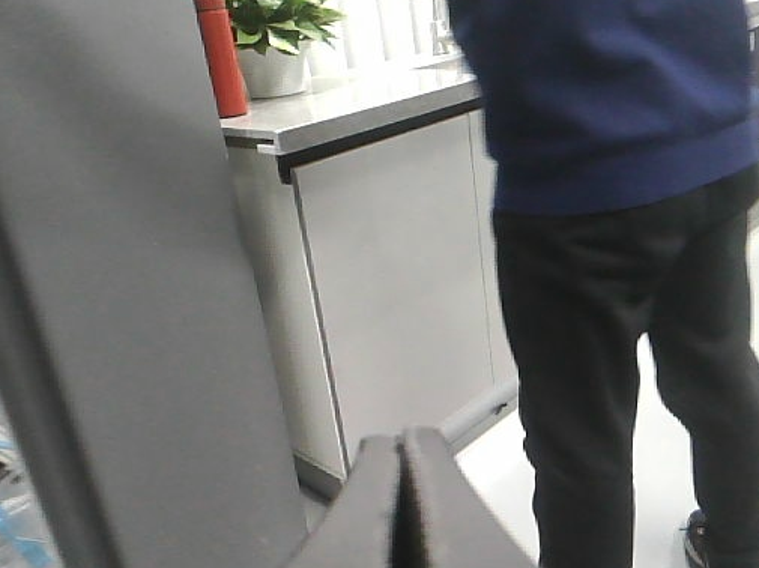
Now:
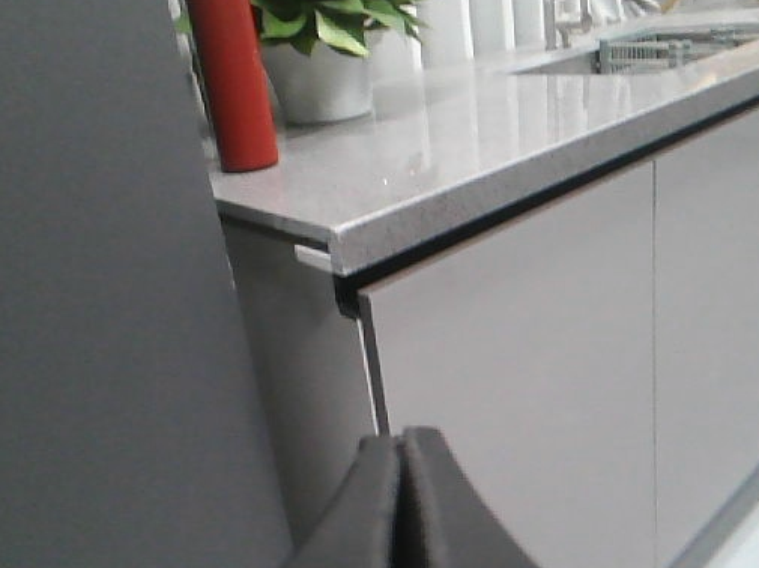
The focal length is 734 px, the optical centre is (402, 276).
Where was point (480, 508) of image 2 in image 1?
on the gripper
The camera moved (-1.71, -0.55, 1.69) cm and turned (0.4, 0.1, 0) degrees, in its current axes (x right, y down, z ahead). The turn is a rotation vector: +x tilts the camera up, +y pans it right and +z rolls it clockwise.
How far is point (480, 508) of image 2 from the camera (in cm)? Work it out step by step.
In image 1: it moves with the camera, so can't triangulate
Depth ≈ 8.7 cm
